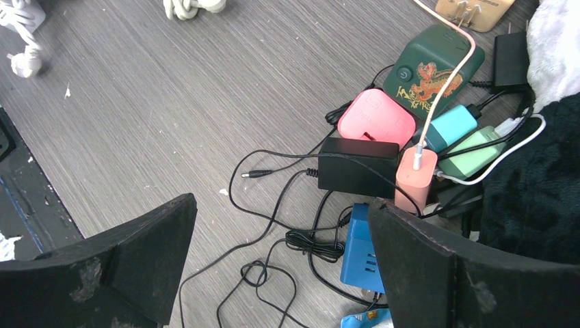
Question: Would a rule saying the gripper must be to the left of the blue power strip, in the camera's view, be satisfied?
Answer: Yes

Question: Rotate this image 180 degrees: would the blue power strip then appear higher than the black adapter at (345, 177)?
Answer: Yes

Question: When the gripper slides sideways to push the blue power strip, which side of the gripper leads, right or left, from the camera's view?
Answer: Right

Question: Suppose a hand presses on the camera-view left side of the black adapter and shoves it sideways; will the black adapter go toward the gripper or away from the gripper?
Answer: Away from the gripper

